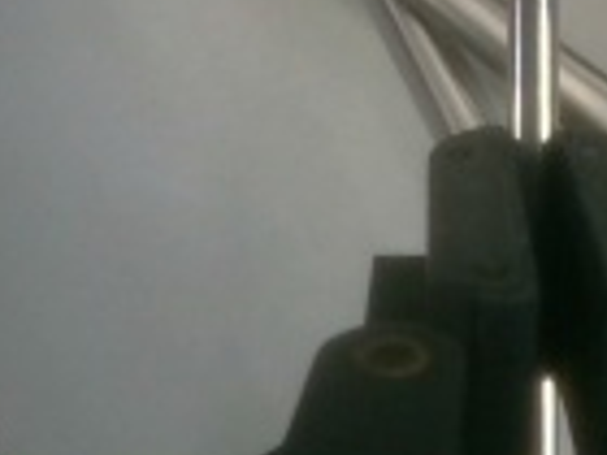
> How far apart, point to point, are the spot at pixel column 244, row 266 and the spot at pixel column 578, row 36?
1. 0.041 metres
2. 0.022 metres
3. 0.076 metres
3.
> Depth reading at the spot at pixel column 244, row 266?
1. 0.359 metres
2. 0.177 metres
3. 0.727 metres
2.
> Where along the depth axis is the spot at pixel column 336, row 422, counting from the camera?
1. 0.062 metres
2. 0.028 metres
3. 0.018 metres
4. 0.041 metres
1.
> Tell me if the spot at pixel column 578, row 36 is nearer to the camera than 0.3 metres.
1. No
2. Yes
2.
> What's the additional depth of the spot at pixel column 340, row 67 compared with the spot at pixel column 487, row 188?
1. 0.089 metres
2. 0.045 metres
1.
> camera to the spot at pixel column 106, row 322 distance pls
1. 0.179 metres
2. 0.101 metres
1.
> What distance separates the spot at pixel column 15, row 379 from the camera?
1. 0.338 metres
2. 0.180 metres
2.
